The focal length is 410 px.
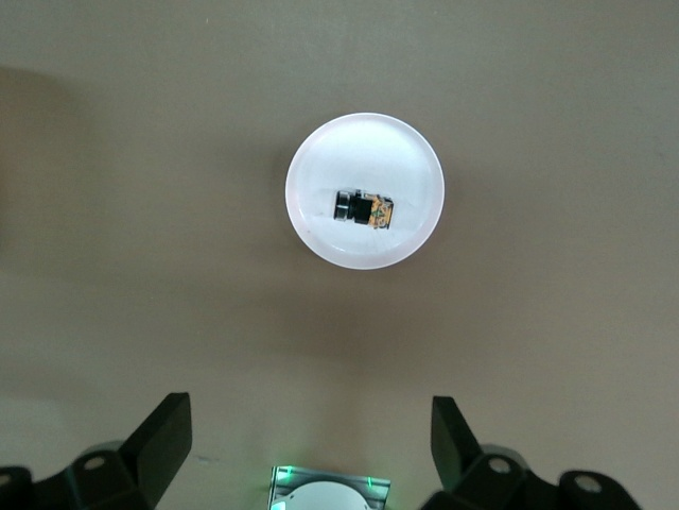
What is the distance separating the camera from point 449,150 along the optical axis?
47.6 centimetres

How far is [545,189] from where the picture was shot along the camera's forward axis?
48.8 centimetres

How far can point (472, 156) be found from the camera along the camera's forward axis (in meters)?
0.477

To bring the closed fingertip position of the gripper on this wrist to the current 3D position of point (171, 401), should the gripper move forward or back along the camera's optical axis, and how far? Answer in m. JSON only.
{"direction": "back", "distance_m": 0.024}

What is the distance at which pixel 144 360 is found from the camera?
23.16 inches

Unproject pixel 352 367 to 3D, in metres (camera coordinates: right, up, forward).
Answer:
(0.015, -0.157, 0.583)

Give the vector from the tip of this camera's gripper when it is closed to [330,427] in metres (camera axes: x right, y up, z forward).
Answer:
(-0.007, -0.200, 0.458)

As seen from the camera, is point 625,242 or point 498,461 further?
point 625,242

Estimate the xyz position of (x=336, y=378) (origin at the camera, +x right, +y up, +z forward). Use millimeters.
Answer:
(-8, -176, 591)

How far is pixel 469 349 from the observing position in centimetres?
56.7

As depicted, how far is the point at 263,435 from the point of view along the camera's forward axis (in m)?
0.631

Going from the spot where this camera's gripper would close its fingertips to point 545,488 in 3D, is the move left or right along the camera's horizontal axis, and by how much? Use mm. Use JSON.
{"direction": "right", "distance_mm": 63}

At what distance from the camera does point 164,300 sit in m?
0.555

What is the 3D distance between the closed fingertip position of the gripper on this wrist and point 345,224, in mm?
359

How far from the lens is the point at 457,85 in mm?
451

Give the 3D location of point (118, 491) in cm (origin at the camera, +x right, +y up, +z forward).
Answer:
(-5.3, -5.5, 9.6)

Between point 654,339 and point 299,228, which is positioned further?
point 654,339

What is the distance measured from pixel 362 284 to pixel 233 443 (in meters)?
0.337

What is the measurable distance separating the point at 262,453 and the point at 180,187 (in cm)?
42.5

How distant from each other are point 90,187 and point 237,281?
0.212 meters

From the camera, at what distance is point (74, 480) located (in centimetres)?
9.9

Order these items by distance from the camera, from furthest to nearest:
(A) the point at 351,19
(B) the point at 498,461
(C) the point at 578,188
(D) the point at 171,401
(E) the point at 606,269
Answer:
(E) the point at 606,269, (C) the point at 578,188, (A) the point at 351,19, (D) the point at 171,401, (B) the point at 498,461

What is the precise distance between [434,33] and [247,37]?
0.657 feet

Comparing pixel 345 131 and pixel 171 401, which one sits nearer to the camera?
pixel 171 401

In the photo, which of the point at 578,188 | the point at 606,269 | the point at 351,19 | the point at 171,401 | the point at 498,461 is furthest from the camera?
the point at 606,269

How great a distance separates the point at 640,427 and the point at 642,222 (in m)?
0.323

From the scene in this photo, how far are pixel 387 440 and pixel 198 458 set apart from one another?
303 mm
